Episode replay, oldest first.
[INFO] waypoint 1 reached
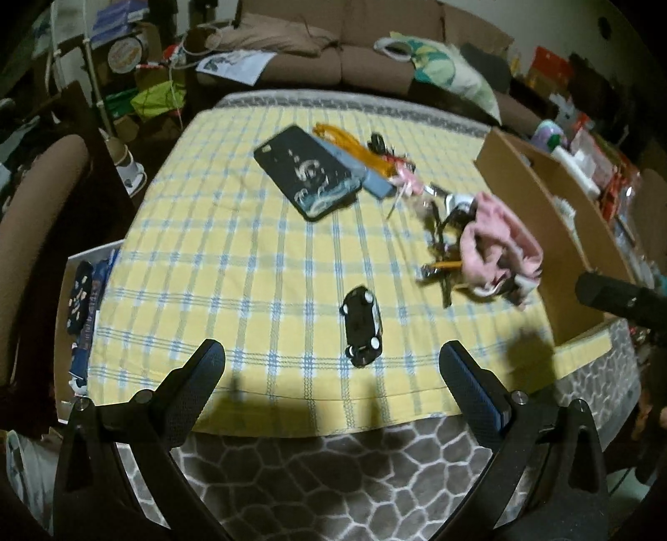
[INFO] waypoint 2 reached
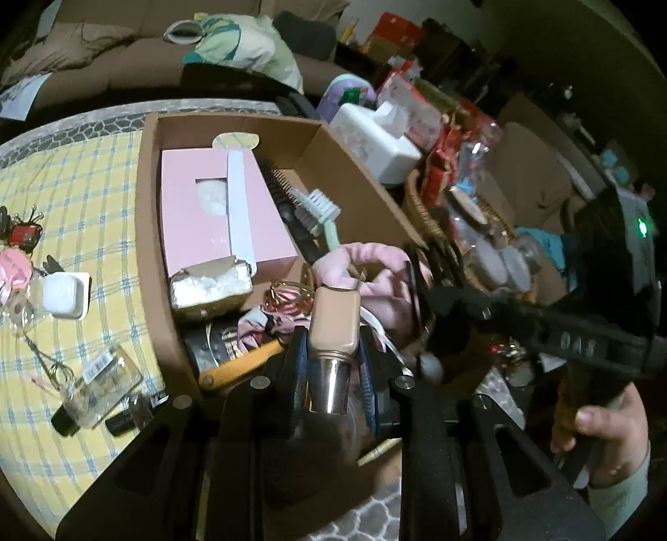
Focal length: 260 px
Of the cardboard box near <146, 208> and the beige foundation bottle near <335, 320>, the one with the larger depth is the cardboard box.
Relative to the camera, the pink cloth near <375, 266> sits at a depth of 246 millimetres.
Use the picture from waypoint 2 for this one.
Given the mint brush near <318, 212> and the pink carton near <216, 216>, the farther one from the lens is the mint brush.
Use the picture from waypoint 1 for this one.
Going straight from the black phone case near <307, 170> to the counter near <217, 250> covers 143 millimetres.
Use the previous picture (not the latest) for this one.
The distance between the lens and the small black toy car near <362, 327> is 203 millimetres.
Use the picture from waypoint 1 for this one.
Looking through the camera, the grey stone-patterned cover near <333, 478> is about 151 millimetres away.
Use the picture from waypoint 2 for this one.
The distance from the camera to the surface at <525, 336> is 93 millimetres.
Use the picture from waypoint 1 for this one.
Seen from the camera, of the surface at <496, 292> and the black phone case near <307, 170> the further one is the black phone case near <307, 170>.
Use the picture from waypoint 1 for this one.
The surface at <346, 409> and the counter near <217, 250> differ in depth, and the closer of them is the surface at <346, 409>.
